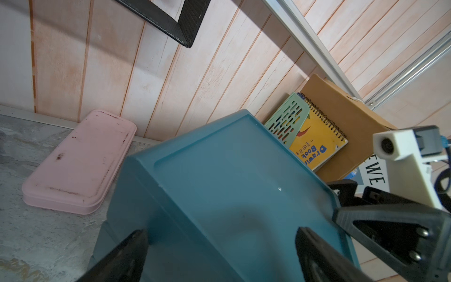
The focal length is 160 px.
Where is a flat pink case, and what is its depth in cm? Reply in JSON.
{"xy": [80, 161], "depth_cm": 25.2}
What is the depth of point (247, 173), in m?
0.138
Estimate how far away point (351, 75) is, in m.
0.514
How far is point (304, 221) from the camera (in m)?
0.141
